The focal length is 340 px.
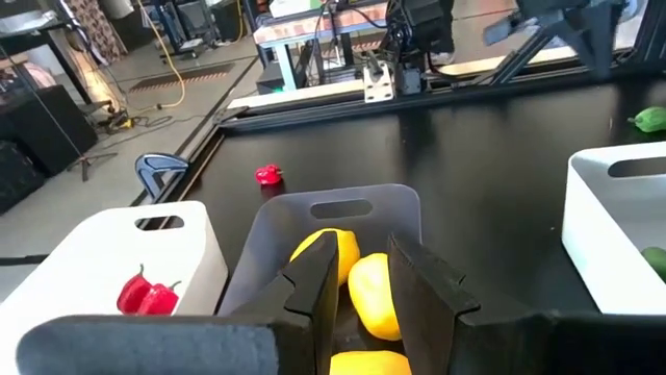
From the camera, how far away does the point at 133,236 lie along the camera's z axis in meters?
0.35

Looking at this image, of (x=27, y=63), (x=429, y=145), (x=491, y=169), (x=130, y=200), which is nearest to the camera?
(x=491, y=169)

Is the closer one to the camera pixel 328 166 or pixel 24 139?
pixel 328 166

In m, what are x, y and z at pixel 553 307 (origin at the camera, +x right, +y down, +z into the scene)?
(0.170, 0.091, 0.260)

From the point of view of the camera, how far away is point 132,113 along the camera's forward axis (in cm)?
355.7

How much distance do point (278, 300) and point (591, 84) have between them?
0.65 meters

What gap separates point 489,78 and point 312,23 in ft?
3.69

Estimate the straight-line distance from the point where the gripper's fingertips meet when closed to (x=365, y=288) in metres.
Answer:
0.15

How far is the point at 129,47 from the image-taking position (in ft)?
16.81

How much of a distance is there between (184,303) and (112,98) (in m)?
4.23

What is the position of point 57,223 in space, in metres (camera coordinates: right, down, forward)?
(-1.803, 0.213, 2.166)

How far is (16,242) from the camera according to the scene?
2.08 m

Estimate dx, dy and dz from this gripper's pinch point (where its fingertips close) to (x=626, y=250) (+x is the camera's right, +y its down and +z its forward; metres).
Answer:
(0.165, 0.017, 0.091)

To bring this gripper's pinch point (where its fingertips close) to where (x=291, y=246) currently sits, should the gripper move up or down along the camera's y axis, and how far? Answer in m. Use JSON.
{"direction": "down", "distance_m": 0.034}

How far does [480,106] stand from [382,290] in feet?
1.34

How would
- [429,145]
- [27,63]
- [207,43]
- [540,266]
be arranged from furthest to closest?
1. [207,43]
2. [27,63]
3. [429,145]
4. [540,266]

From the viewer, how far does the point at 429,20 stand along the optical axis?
0.50 meters

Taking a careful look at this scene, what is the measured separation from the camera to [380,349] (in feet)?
0.84

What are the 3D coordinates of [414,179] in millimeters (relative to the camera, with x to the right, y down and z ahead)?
(99, -14, 422)

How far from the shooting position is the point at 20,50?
9.377ft

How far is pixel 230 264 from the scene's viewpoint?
36.6 cm

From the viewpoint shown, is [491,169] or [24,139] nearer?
[491,169]

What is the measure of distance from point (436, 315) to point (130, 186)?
2.74 metres

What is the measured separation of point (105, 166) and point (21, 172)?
0.55 metres

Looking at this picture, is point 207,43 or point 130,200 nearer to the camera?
point 130,200

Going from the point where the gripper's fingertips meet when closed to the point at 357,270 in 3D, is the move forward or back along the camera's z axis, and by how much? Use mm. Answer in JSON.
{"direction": "forward", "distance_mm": 151}

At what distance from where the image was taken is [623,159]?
10.89 inches
